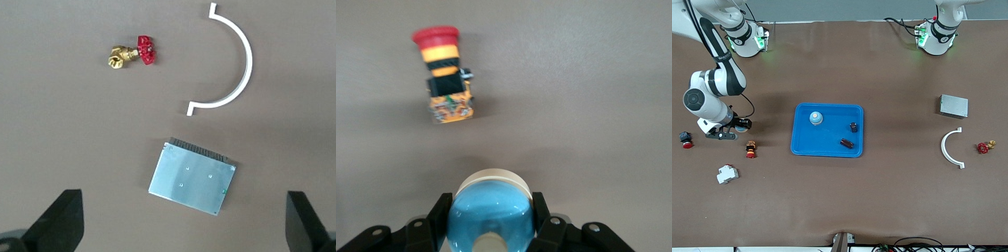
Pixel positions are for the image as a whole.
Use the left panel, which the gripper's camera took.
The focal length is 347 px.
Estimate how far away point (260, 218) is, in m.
0.649
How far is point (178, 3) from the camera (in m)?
0.599
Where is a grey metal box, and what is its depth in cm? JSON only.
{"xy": [191, 175], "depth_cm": 60.2}
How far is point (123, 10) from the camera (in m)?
0.603
